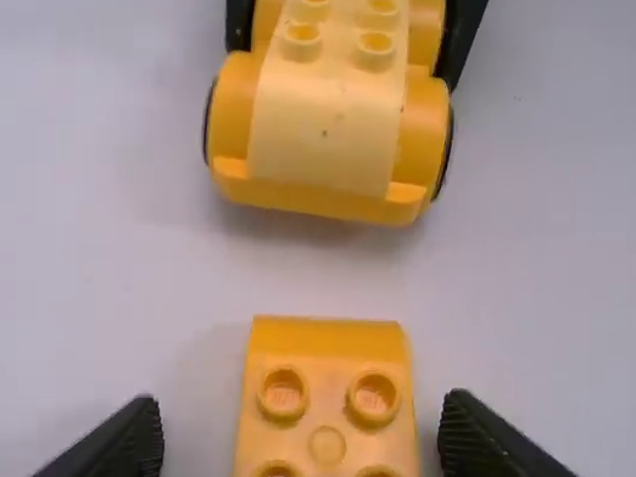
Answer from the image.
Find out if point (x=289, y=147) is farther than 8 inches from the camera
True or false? False
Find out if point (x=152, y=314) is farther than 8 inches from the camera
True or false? False
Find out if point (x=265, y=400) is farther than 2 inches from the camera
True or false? True
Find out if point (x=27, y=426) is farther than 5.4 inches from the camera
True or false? False
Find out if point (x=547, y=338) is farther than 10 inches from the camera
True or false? False
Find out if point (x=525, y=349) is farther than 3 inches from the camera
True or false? True
